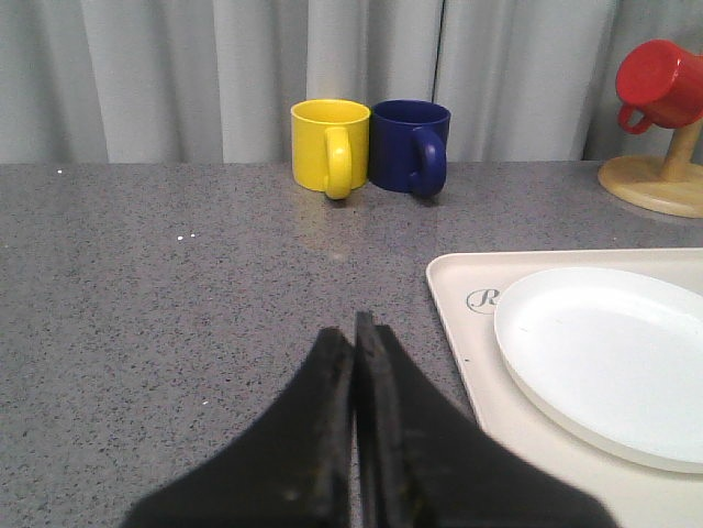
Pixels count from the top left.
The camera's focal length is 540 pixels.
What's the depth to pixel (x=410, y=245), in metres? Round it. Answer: 0.50
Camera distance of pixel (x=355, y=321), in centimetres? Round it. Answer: 40
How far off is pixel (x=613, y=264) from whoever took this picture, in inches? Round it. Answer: 19
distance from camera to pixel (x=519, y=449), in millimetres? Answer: 310
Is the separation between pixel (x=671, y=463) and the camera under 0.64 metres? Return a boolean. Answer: True
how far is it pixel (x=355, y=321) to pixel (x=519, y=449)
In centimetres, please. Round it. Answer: 14
